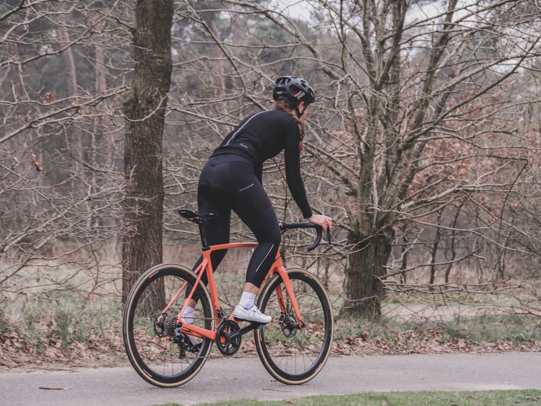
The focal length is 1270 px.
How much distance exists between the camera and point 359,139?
18.1 m

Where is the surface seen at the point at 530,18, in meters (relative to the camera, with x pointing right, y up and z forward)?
(3.59, 2.55, 17.53)

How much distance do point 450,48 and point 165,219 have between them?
19.5ft

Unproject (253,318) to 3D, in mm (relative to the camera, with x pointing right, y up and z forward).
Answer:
(-125, -872, 9588)

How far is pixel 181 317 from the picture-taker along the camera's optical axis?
9265mm

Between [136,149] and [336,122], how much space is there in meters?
6.34

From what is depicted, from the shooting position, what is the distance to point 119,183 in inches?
653

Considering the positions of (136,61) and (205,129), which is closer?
(136,61)

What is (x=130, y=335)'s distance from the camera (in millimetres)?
8847

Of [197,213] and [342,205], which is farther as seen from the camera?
[342,205]

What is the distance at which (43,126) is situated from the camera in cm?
1389

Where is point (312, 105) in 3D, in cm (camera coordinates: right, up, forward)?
(65, 150, 1951)

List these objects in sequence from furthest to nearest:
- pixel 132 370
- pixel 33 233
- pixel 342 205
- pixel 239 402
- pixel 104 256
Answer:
pixel 342 205
pixel 104 256
pixel 33 233
pixel 132 370
pixel 239 402

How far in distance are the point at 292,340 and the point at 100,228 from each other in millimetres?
4351

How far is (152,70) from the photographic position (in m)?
15.0

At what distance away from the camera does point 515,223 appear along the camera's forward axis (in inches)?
1001

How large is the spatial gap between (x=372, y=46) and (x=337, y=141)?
1.67 m

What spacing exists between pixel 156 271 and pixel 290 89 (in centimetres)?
179

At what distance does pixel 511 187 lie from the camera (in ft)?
61.5

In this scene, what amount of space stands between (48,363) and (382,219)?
889cm

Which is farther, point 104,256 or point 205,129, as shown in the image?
point 205,129

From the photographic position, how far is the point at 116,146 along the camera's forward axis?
19134 mm

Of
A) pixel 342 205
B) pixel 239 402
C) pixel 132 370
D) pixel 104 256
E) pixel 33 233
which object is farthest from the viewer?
pixel 342 205
